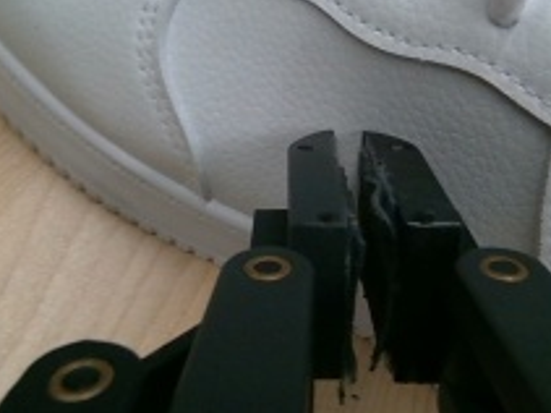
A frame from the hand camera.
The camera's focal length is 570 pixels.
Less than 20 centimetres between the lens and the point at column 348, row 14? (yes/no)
yes
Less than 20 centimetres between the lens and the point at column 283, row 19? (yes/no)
yes
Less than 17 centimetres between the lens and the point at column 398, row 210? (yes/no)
yes
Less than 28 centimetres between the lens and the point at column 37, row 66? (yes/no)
yes
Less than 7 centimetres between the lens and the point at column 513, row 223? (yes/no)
no
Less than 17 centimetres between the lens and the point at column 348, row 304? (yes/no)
yes
